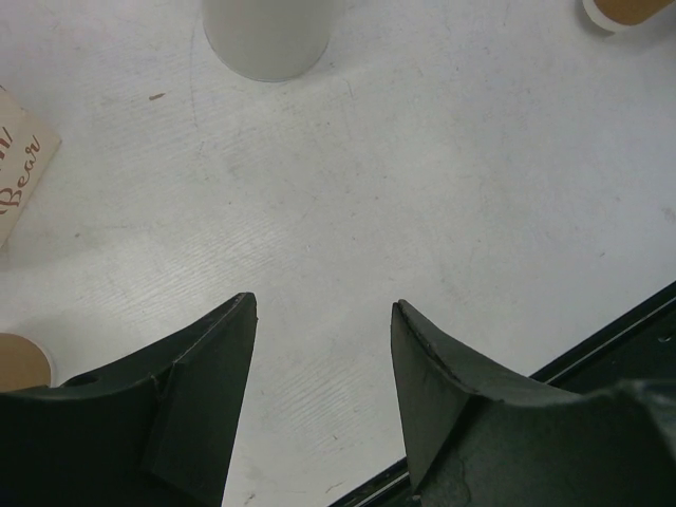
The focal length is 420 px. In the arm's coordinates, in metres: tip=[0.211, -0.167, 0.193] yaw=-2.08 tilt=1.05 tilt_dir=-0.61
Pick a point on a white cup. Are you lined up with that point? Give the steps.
White cup: at (268, 39)
Where the gripper would land if it went straight down: (290, 314)
Gap right in the image ≈ -0.025 m
Gap up in the image ≈ 0.192 m
Image right, in the arm's axes = (cos(yaw), sin(yaw)) = (cos(-2.08), sin(-2.08)) = (-0.487, -0.873)
Image up, in the arm's axes = (-sin(yaw), cos(yaw)) = (0.873, -0.487)
Move = gap right × image right + gap up × image up = -0.025 × (-0.487, -0.873) + 0.192 × (0.873, -0.487) = (0.180, -0.072) m
New position = tip + move = (0.211, -0.167) + (0.180, -0.072) = (0.391, -0.239) m
Length of the move = √(0.180² + (-0.072)²) = 0.194 m
Lined up (within 0.02 m)? 0.194 ≥ 0.02, so no
